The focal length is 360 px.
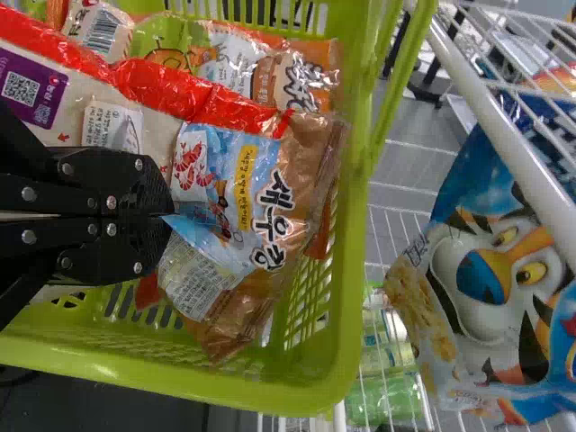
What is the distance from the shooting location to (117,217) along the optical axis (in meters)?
0.131

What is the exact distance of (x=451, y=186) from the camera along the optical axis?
1.257 ft

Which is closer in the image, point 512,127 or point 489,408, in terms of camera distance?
point 512,127

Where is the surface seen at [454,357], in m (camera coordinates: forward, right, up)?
(0.327, 0.150, -0.134)

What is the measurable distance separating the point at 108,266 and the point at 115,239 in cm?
1.0

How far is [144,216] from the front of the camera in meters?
0.147

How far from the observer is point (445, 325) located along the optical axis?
339 millimetres

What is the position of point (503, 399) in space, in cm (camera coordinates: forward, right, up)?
(31.8, 19.1, -16.8)

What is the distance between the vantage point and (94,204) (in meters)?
0.119

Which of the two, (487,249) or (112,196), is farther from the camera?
(487,249)

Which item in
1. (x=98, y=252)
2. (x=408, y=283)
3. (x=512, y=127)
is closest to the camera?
(x=98, y=252)

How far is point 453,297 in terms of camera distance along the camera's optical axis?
1.099ft

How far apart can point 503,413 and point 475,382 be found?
0.057 metres

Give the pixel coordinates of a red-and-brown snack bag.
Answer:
(301, 166)

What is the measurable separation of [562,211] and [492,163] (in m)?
0.225

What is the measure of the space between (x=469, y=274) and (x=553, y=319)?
0.240 feet

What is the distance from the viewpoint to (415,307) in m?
0.384

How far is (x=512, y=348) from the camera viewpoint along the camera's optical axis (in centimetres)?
28.3
